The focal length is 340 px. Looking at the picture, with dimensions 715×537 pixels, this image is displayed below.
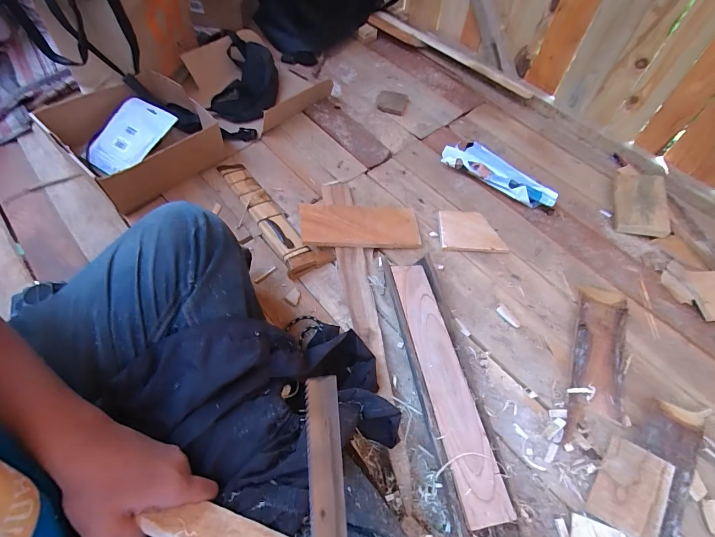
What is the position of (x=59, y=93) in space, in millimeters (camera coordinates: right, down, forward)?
(-804, -473, 917)

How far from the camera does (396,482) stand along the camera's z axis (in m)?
0.469

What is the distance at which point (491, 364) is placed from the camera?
1.919ft

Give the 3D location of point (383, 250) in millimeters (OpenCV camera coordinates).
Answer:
(53, -37, 683)

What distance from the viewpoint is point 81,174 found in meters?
0.751

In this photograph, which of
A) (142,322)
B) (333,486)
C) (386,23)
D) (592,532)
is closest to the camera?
(333,486)

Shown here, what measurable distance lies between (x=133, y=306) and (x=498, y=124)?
0.928 meters

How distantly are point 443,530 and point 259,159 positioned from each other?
2.627ft

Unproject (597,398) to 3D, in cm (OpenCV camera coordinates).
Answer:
(38.7, 20.9, 54.8)

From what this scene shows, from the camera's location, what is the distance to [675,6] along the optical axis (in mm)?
698

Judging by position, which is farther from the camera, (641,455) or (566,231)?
(566,231)

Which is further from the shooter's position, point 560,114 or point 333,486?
point 560,114

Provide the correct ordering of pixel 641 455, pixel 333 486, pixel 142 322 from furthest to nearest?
pixel 641 455 > pixel 142 322 > pixel 333 486

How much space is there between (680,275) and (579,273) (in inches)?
8.37

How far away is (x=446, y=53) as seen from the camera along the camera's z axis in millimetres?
1042

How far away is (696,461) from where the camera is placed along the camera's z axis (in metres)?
0.502

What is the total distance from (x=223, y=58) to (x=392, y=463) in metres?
1.115

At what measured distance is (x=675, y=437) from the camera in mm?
518

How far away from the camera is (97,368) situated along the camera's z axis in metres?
0.355

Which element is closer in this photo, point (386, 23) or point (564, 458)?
point (564, 458)

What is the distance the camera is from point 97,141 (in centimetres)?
78.1

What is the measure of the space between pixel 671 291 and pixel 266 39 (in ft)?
4.229

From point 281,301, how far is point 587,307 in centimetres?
57.0
